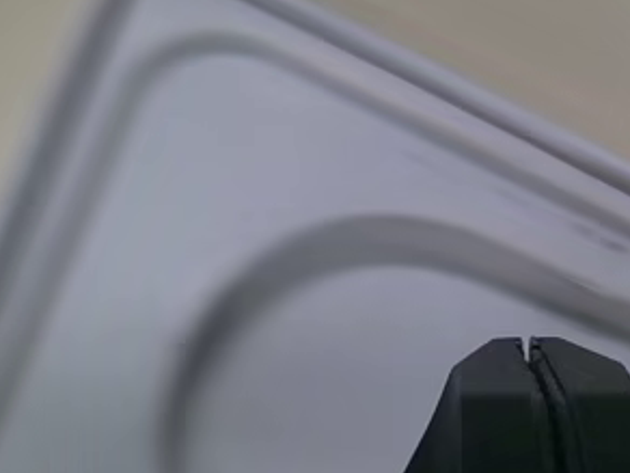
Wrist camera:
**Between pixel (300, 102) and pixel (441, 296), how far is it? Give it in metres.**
0.033

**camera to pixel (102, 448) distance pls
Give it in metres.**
0.097

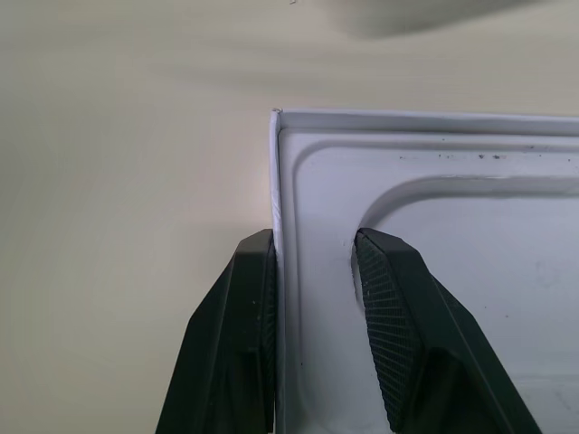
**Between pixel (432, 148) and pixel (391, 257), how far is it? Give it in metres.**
0.050

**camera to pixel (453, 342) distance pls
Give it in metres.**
0.060

